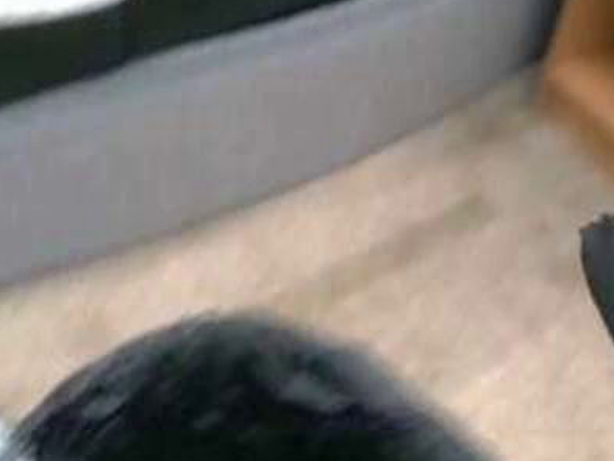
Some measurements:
* **pixel 422,41 observed depth (centimeters):** 113.3
* **pixel 399,71 observed depth (centimeters):** 112.5
* **pixel 207,27 observed depth (centimeters):** 89.9
* **pixel 539,439 observed depth (centimeters):** 91.8
* **pixel 583,358 observed depth (centimeters):** 101.0
* **pixel 550,452 observed depth (centimeters):** 91.2
* **pixel 150,244 distance from lens (centimeters):** 96.3
